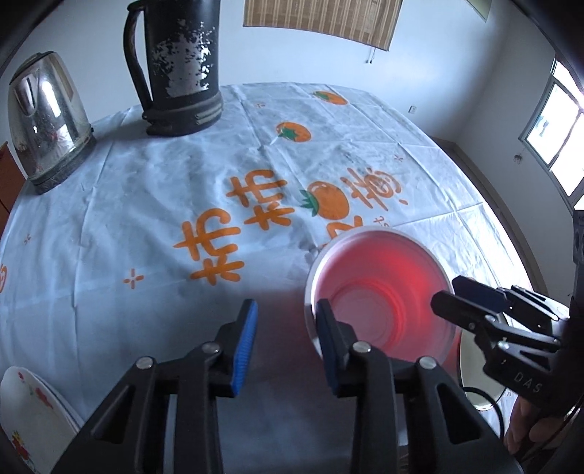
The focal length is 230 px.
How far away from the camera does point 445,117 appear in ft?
6.18

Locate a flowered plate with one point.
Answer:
(26, 412)

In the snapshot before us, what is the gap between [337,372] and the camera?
0.223 feet

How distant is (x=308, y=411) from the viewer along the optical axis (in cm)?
13.2

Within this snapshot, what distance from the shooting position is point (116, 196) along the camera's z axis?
208 millimetres

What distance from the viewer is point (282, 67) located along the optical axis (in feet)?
3.94

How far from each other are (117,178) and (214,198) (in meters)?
0.15

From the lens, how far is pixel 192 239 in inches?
7.57

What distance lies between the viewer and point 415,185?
288mm

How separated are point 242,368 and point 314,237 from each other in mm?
152

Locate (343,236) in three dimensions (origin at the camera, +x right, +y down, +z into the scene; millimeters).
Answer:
(40, -9, 150)

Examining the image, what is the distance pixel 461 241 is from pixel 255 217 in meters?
0.28

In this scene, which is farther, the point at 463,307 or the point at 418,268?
the point at 418,268

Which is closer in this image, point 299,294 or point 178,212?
point 299,294

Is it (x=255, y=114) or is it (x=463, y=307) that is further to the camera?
(x=255, y=114)

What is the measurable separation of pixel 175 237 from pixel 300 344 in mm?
145

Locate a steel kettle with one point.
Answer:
(47, 120)

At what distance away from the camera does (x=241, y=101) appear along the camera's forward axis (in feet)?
1.18

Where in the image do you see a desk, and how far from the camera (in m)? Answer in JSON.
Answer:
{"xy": [153, 204], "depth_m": 0.207}

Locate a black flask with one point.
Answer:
(179, 69)

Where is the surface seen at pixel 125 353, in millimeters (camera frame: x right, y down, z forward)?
(-129, 84, 131)
